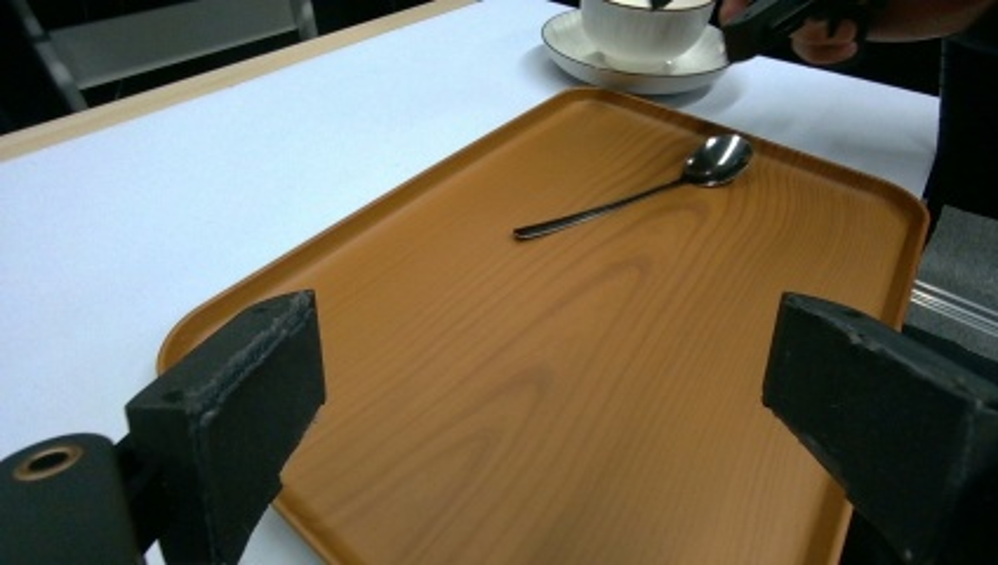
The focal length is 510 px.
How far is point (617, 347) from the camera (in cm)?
24.7
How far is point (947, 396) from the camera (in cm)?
6.2
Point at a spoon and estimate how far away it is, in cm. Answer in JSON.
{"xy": [719, 161], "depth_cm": 34.5}
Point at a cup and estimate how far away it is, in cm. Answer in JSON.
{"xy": [643, 36], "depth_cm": 42.7}
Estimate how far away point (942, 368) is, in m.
0.066
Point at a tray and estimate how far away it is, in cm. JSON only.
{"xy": [544, 429], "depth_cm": 21.5}
